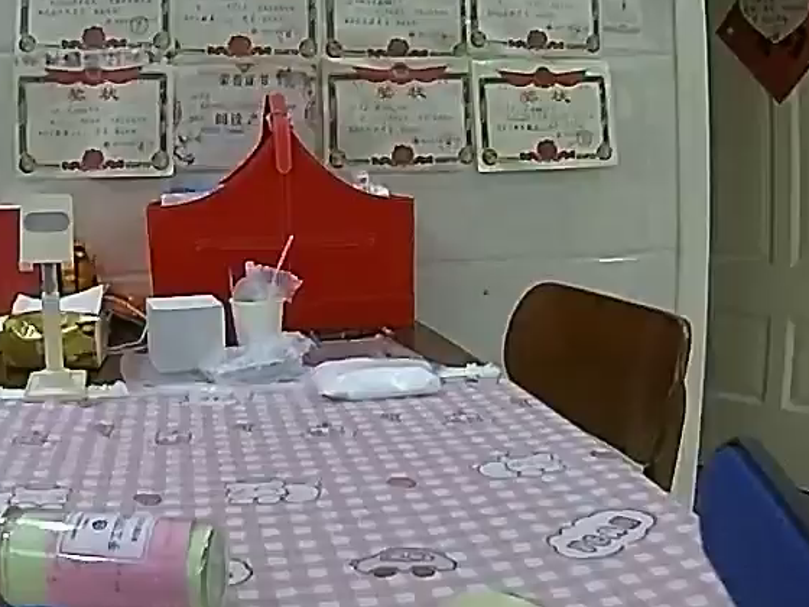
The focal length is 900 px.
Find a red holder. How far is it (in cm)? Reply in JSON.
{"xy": [348, 240], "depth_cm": 139.0}
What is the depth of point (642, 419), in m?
0.957
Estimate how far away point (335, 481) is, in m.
0.740
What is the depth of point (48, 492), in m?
0.705
